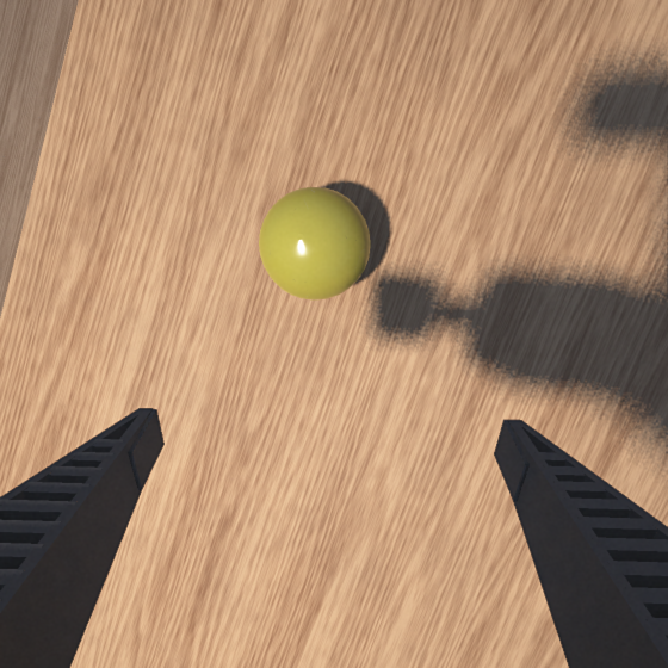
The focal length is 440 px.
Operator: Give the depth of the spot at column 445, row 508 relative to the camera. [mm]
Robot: About 296 mm
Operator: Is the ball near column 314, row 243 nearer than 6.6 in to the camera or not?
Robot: Nope
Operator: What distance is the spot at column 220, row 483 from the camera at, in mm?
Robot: About 326 mm
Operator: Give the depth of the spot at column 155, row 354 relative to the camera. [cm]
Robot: About 32.9 cm
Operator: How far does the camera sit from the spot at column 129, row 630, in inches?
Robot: About 13.8 in
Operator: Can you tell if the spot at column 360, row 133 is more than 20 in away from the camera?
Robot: Nope
